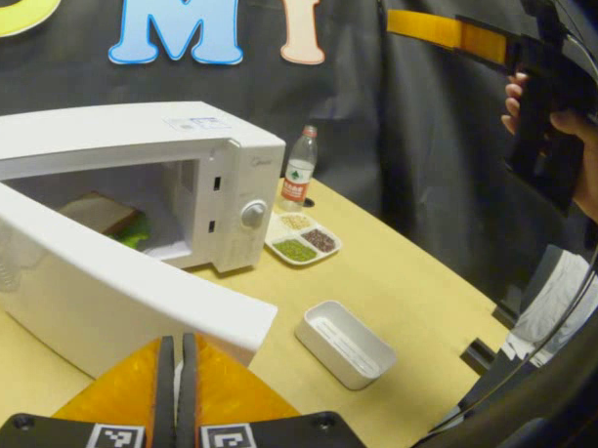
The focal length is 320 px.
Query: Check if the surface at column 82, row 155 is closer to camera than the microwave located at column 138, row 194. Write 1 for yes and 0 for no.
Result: 1
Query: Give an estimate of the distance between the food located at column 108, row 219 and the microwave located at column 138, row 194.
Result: 8.8 cm
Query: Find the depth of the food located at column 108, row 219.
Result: 46.8 cm
